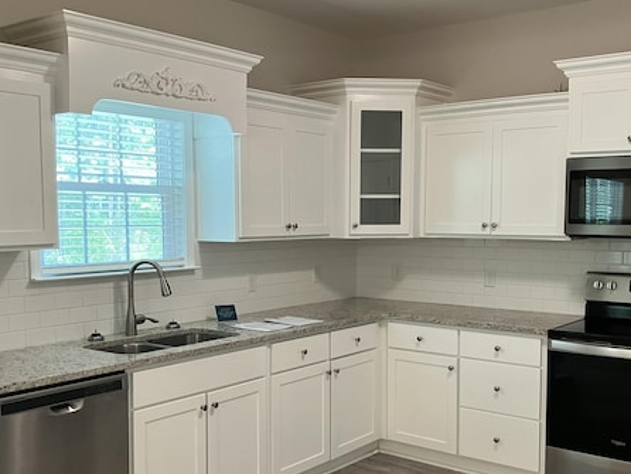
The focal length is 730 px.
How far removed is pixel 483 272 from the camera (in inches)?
185

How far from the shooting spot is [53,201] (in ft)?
9.91

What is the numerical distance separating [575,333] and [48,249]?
2.63m

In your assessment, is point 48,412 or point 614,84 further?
point 614,84

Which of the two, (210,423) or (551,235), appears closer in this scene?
(210,423)

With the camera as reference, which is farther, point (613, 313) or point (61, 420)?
point (613, 313)

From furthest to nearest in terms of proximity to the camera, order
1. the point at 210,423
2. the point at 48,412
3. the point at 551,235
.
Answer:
the point at 551,235 > the point at 210,423 > the point at 48,412

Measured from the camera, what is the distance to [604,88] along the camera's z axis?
3775 millimetres

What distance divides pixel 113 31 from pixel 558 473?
3.10 meters

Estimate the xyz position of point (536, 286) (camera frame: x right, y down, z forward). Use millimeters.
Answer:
(1368, 307, 4471)

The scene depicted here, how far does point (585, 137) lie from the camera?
3849mm

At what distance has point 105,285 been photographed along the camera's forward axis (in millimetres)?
3607

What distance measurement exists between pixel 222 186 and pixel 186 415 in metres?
1.30

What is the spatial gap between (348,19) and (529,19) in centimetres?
113

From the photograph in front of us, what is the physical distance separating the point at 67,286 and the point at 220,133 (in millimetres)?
1138

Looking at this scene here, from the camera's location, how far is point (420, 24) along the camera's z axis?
4.85 meters

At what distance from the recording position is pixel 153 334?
3.64 metres

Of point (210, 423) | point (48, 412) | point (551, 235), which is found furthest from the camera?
point (551, 235)

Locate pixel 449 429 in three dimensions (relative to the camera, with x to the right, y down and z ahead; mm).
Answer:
(784, 1129, 4219)

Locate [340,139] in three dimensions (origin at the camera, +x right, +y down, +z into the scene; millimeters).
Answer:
(154, -604, 4523)

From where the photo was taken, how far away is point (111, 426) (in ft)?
9.57

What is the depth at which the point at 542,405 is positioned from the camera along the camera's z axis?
3.89 meters

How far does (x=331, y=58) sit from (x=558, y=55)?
60.0 inches
